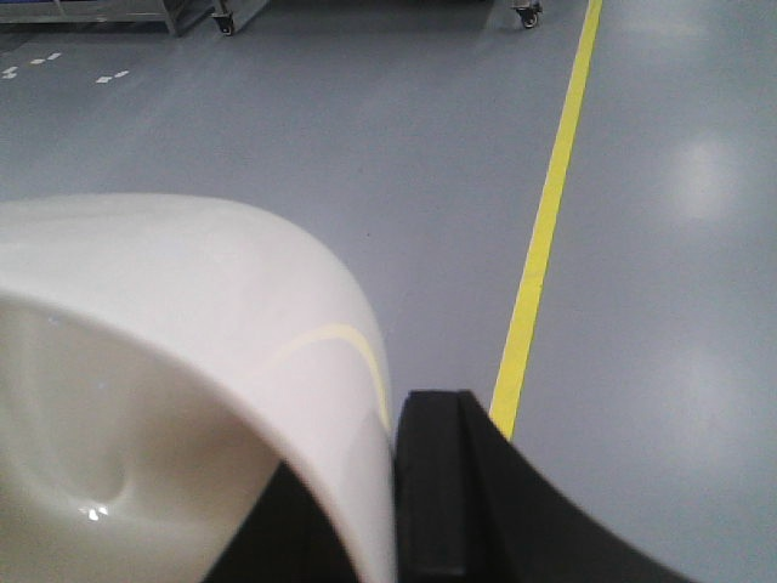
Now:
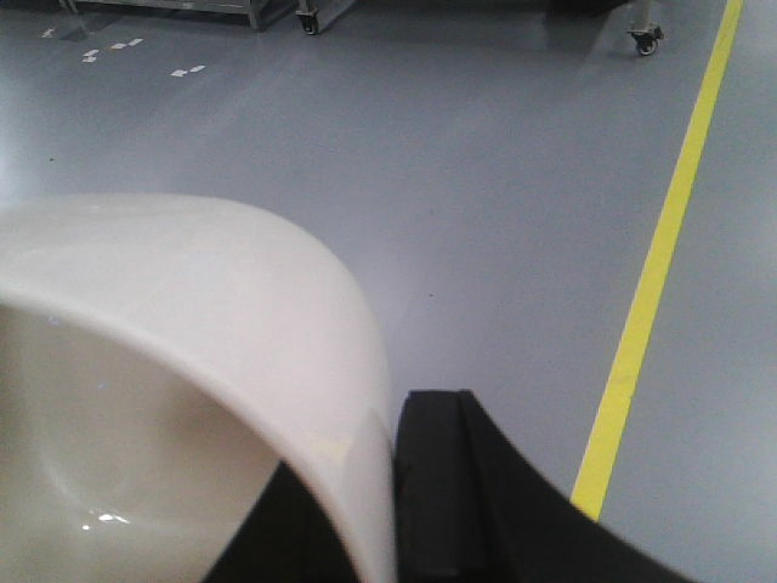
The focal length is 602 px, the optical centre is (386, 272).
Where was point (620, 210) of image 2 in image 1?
[522, 150]
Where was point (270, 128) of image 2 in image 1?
[202, 118]
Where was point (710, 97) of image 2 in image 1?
[585, 56]
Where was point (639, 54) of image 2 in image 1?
[524, 27]
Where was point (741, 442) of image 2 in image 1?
[633, 304]
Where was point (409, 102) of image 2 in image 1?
[329, 84]
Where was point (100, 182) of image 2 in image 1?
[42, 182]
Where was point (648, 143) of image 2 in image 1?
[539, 97]
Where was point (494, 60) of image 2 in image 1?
[400, 43]
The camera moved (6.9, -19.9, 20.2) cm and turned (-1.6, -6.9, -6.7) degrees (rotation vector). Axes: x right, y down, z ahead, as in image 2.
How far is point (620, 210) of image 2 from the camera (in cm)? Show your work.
Same point in image 1: (522, 150)
Lens distortion: small
With the camera's turn undone = (522, 150) rotated by (1.6, 6.9, 6.7) degrees = (617, 149)
Disparity in y = 149 - 210 = -61 px
Pixels from centre = 149 - 272 = -123 px
Depth = (focal length * move down - pixels from centre * move ahead) / disparity = (602 * (-19.9) - (-123) * 20.2) / (-61) = (-11979.8 - (-2484.6)) / (-61) = -9495.2 / (-61) = 155.7 cm
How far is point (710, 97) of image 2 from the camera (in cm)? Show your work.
Same point in image 1: (585, 56)
Lens distortion: small
With the camera's turn undone = (585, 56) rotated by (1.6, 6.9, 6.7) degrees = (699, 56)
Disparity in y = 56 - 97 = -41 px
Pixels from centre = 56 - 272 = -216 px
Depth = (focal length * move down - pixels from centre * move ahead) / disparity = (602 * (-19.9) - (-216) * 20.2) / (-41) = (-11979.8 - (-4363.2)) / (-41) = -7616.6 / (-41) = 185.8 cm
